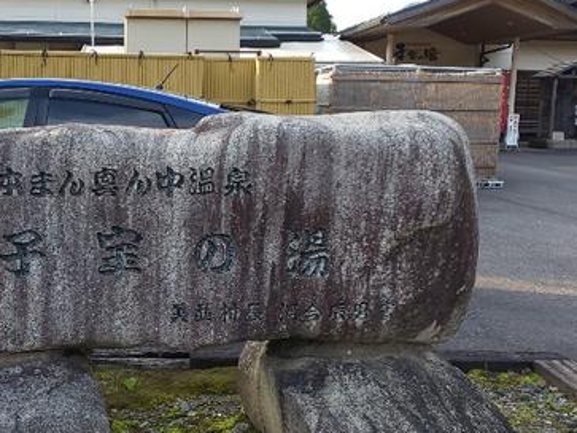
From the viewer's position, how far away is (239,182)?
2.91m

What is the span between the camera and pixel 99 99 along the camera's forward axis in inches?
217

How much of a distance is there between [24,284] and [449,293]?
1722 mm

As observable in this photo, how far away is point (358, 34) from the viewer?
76.2 ft

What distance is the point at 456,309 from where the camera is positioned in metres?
3.30

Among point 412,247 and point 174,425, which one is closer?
point 412,247

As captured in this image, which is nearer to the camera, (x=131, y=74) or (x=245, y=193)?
(x=245, y=193)

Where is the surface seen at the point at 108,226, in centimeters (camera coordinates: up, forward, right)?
(-4, 282, -69)

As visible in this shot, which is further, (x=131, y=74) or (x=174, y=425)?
(x=131, y=74)

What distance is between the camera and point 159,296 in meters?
2.88

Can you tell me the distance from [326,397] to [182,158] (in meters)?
1.12

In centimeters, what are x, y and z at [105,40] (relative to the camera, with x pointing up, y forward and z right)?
(432, 1820, -450)

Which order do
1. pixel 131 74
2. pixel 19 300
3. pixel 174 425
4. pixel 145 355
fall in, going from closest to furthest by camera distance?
pixel 19 300, pixel 174 425, pixel 145 355, pixel 131 74

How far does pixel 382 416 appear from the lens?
3.08 m

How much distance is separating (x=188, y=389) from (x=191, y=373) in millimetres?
260

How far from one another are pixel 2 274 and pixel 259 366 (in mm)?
1307

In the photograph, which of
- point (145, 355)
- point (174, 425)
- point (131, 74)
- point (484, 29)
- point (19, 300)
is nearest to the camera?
point (19, 300)

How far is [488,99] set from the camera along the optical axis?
1394 cm

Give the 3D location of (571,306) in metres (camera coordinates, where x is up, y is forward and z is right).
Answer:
(-0.77, 6.84, 2.37)

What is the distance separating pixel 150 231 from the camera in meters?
2.85

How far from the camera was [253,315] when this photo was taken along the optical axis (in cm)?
298

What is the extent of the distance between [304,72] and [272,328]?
31.8 feet

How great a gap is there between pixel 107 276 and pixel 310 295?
2.66 ft
